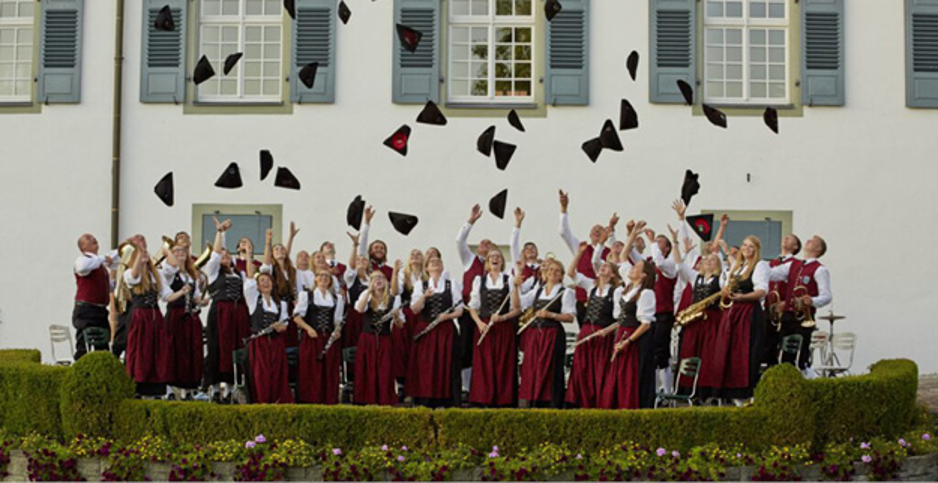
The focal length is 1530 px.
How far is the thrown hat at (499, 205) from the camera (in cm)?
1917.2
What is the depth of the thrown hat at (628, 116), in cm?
1939.1
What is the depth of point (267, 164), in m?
19.453
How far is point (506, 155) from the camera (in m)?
19.375
